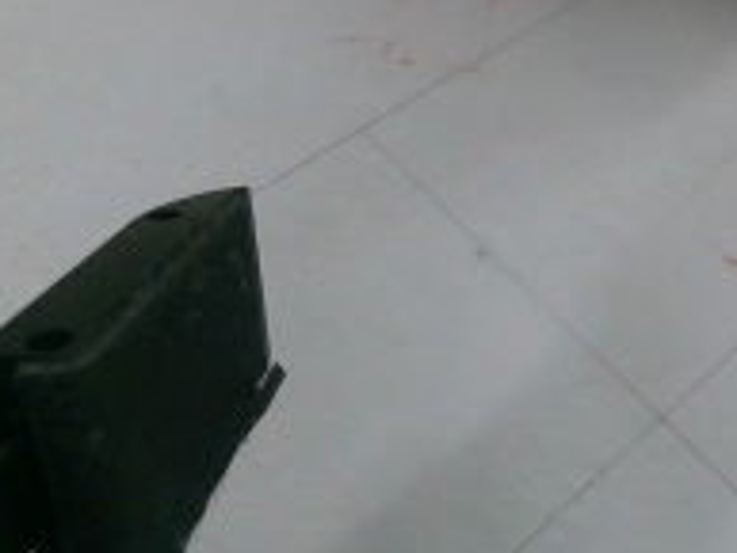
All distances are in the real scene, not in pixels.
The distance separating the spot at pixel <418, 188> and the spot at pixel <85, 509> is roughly 12cm.
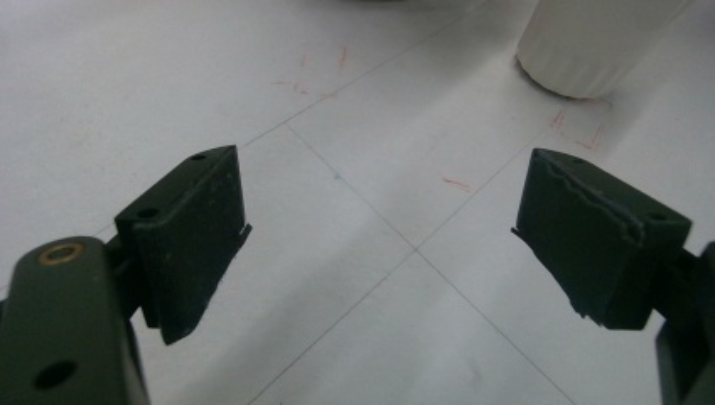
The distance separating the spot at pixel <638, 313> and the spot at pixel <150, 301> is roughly 10cm.
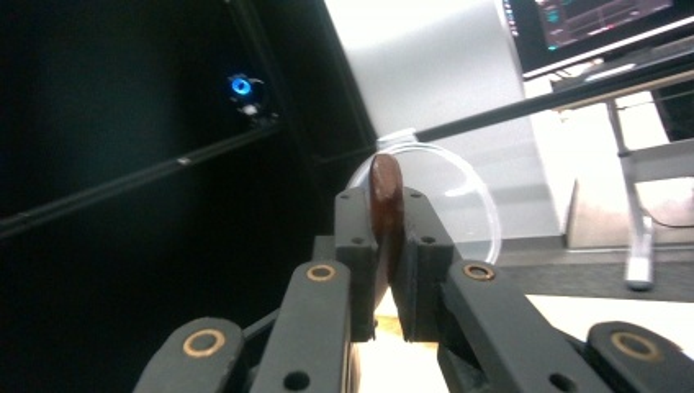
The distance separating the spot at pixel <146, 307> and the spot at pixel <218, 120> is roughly 69cm.
